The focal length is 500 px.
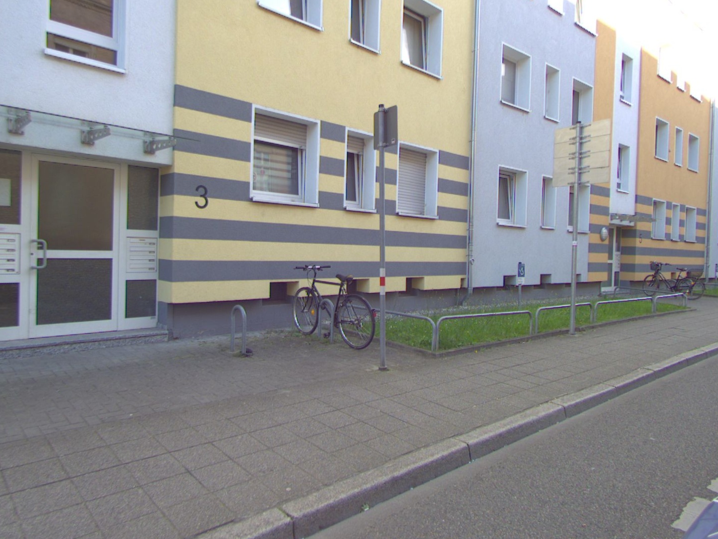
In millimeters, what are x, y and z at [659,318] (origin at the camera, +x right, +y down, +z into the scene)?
(6232, 979, 10805)

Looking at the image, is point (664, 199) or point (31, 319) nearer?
point (31, 319)

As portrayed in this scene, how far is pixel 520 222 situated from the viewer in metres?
12.4

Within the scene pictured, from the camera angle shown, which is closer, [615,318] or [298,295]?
[298,295]

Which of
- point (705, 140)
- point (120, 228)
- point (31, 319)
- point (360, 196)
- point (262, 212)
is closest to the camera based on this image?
point (31, 319)

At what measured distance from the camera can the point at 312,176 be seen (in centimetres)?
811

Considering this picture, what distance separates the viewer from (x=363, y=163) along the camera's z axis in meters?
9.16

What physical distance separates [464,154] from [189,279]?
22.1ft

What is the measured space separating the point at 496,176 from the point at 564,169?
9.17 feet

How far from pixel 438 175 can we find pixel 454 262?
71.9 inches

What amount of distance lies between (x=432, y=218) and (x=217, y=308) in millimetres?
4974

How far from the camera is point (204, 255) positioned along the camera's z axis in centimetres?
670

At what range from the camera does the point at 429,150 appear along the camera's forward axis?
1034cm

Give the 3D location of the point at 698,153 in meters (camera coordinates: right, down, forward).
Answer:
(13.76, -4.54, 20.97)

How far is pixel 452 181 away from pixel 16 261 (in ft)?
26.1

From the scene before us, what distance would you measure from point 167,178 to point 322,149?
8.64ft

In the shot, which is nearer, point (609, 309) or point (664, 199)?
point (609, 309)

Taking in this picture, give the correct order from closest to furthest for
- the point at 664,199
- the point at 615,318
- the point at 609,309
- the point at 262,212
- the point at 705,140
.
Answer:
the point at 262,212, the point at 615,318, the point at 609,309, the point at 664,199, the point at 705,140

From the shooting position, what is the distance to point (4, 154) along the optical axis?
5.36 m

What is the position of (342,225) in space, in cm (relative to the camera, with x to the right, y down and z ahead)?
(-28, -72, 846)

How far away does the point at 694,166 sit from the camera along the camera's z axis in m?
20.3

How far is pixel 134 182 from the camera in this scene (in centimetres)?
637

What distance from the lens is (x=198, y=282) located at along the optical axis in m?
6.66
